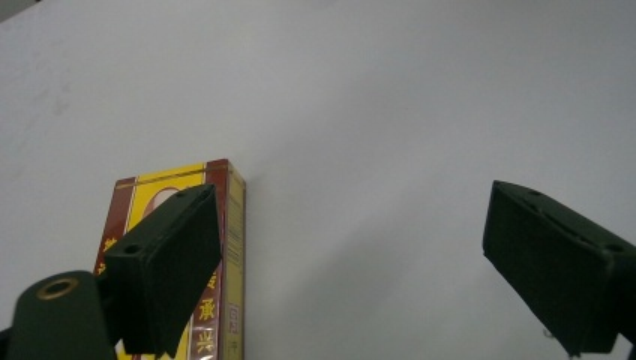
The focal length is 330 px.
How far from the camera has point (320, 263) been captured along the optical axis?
14.4cm

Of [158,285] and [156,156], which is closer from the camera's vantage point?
[158,285]

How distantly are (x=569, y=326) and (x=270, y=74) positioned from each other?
19.1cm

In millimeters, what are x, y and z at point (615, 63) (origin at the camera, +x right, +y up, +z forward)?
(151, 58, 163)

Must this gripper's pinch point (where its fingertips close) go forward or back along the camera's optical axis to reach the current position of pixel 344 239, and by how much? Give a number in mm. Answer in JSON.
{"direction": "forward", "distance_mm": 34}

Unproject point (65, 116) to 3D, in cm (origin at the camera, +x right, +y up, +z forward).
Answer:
(-18.0, 4.5, 23.0)

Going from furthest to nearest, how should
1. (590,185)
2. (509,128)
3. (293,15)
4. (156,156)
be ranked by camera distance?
(293,15)
(156,156)
(509,128)
(590,185)

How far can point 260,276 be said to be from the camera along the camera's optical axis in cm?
14.6

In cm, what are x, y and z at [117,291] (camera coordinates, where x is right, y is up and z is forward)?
(-3.8, -2.2, 6.2)

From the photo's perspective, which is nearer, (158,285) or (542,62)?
(158,285)

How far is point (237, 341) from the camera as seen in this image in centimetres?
12.7

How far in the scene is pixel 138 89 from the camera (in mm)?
228

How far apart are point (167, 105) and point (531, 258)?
0.214m

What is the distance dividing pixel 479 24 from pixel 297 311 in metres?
0.191

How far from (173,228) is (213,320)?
0.204 feet

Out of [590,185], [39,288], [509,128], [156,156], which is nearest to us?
[39,288]

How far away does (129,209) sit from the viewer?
0.149 metres

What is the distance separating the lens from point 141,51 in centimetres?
25.0

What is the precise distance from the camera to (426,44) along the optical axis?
0.195 m

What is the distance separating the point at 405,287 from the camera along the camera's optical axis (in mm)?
132

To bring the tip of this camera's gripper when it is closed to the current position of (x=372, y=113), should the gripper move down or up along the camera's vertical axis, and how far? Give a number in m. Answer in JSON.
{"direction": "up", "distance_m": 0.043}

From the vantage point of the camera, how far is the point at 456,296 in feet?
0.416

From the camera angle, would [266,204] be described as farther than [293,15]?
No

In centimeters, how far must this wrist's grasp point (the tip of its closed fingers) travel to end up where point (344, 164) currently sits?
5.5

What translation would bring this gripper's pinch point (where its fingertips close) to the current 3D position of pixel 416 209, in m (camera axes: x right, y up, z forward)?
(0.034, -0.007, 0.034)

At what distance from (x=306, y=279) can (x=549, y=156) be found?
0.403ft

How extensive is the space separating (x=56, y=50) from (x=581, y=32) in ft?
1.251
